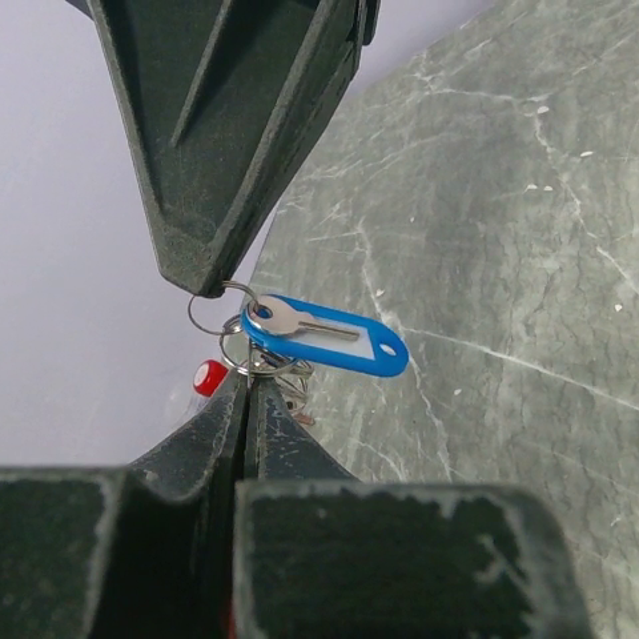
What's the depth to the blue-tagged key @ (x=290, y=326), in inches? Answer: 5.5
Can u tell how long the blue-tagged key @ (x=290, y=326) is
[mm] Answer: 46
